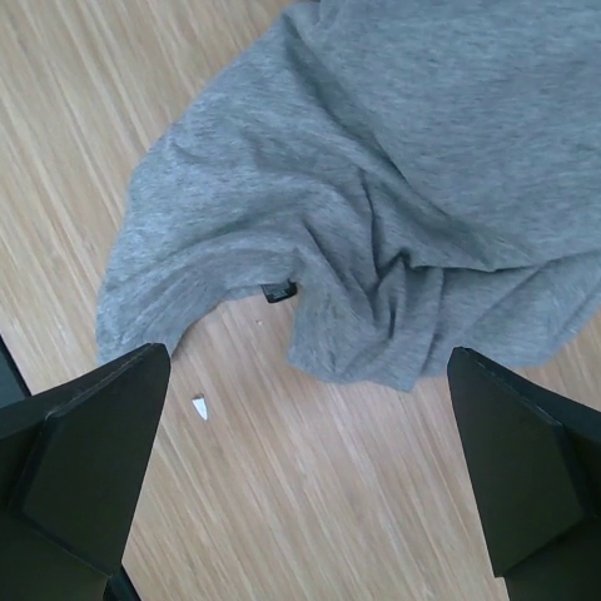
[request] To get the cloth near column 460, row 169 more centred, should the arm rotate the camera a bit right?
[reply] yes
[request] If this photo were mirrored horizontally, on which side of the gripper would the small white scrap near column 199, row 401 appear, left or right?
[reply] right
